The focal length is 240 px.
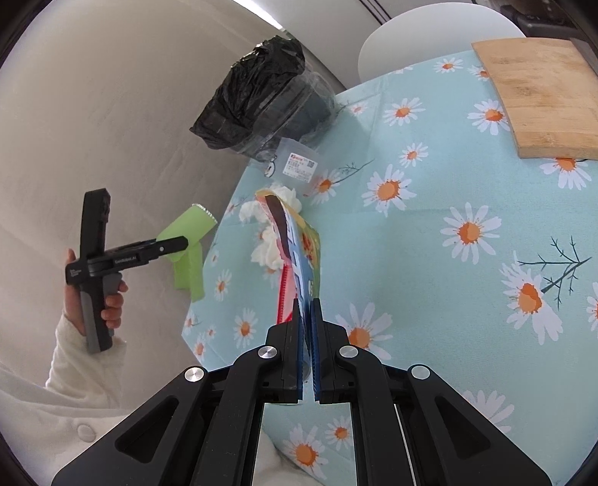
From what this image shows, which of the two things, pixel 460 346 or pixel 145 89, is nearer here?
pixel 460 346

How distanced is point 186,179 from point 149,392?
74.6 cm

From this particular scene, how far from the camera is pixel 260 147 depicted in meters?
0.36

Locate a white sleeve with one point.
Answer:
(72, 360)

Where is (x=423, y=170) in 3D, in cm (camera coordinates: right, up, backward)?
(12.8, 7.5, -21.0)

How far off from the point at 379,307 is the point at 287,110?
297 mm

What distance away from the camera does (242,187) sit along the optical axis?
558mm

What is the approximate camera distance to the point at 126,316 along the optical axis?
549 millimetres

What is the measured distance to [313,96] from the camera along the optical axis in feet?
1.06

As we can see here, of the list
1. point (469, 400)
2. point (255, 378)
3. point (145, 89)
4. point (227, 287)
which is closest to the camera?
point (255, 378)

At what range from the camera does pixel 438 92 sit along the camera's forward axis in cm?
22.8

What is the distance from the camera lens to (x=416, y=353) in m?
0.15

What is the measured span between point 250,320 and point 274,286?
63 millimetres

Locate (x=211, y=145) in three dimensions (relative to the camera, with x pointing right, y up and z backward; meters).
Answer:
(-0.159, 0.177, -0.379)

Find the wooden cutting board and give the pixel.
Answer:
(545,92)

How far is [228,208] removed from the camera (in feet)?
1.85

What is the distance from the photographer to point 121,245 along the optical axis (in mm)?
550

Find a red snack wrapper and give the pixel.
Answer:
[292, 253]

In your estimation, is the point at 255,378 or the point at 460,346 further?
the point at 460,346

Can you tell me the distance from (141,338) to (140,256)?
561 mm
